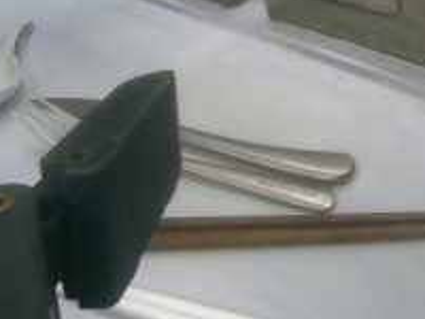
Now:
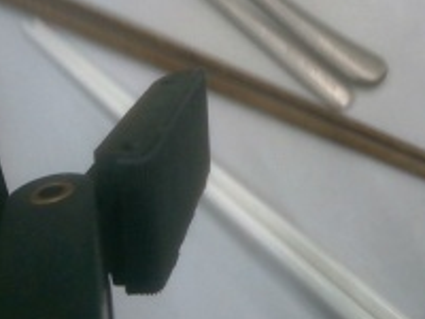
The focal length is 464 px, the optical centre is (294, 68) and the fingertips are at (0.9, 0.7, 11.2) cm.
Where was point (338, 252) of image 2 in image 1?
out of view
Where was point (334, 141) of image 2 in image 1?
[336, 243]
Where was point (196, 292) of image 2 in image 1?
out of view
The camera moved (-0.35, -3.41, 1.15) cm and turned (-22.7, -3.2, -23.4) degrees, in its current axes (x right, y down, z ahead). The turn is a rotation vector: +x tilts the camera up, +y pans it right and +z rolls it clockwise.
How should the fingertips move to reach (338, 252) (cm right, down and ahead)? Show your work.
Same point in image 1: out of view, so can't triangulate
Estimated depth ~ 18.0 cm
Right of the camera = (x - centre x) * depth / focal length = (338 - 294) * 18.0 / 464 = 1.7 cm
Down from the camera = (y - centre y) * depth / focal length = (252 - 68) * 18.0 / 464 = 7.1 cm
From the fingertips = (right, down, depth) - fingertips = (1.7, 7.1, 18.0) - (0.9, 0.7, 11.2) = (0.8, 6.4, 6.8) cm
Would the fingertips close on that exact spot? no
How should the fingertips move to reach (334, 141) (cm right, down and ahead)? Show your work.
Same point in image 1: (336, 243)
Lens distortion: small
With the camera's turn undone = (336, 243) rotated by (22.7, 3.2, 23.4) degrees = (326, 64)
Parallax in y = 64 - 141 = -77 px
Pixels from centre = 64 - 68 = -4 px
Depth = (focal length * move down - pixels from centre * move ahead) / parallax = (464 * (-3.41) - (-4) * 1.15) / (-77) = (-1582.24 - (-4.6)) / (-77) = -1577.64 / (-77) = 20.5 cm
Right of the camera = (x - centre x) * depth / focal length = (334 - 294) * 20.5 / 464 = 1.8 cm
Down from the camera = (y - centre y) * depth / focal length = (141 - 68) * 20.5 / 464 = 3.2 cm
From the fingertips = (right, down, depth) - fingertips = (1.8, 3.2, 20.5) - (0.9, 0.7, 11.2) = (0.9, 2.5, 9.3) cm
Would the fingertips close on that exact spot? no
